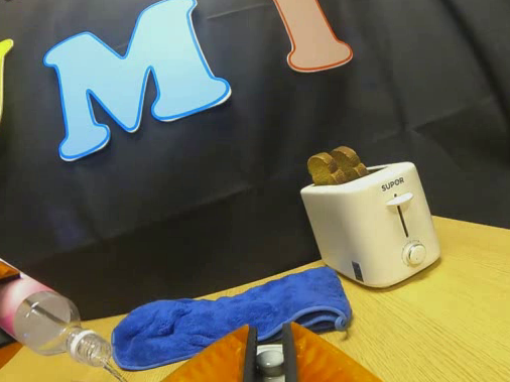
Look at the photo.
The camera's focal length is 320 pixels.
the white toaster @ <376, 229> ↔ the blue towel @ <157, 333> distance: 31.9 cm
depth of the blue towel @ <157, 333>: 37.4 cm
